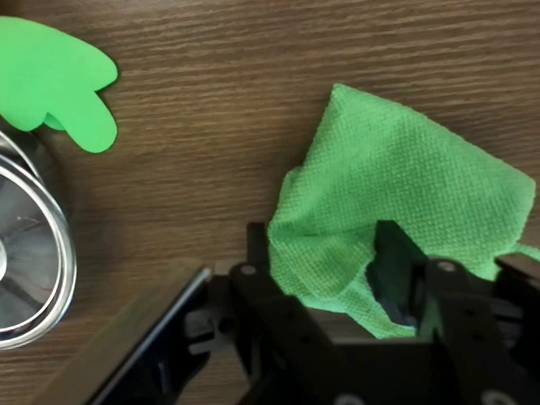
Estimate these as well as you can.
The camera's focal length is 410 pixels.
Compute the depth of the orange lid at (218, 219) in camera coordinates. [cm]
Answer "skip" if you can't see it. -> skip
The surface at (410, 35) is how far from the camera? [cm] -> 18.5
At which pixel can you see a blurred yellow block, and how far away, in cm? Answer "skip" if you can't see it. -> skip
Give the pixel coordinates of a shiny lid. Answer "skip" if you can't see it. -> (4, 224)
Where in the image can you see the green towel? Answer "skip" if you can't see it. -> (426, 180)
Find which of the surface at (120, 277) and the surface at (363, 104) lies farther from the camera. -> surface at (120, 277)
